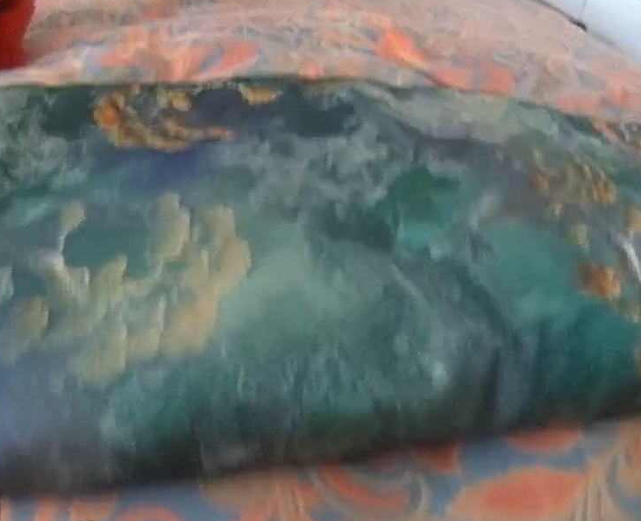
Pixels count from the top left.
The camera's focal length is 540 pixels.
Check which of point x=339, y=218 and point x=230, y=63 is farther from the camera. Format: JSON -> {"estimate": "point x=230, y=63"}
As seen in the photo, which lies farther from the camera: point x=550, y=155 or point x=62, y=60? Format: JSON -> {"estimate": "point x=62, y=60"}
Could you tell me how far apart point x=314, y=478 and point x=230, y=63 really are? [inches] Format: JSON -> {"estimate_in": 17.6}
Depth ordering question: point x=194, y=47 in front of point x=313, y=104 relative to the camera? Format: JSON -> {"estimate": false}
